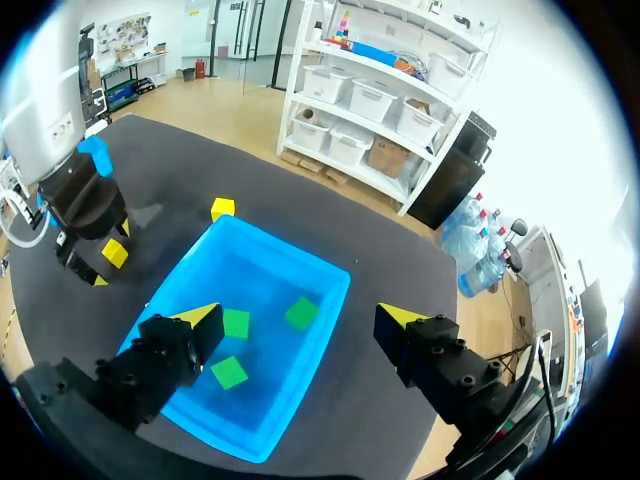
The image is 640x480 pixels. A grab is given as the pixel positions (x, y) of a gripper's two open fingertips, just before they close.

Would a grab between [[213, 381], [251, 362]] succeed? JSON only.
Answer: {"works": true}

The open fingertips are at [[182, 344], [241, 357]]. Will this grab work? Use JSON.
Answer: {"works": false, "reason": "slips"}

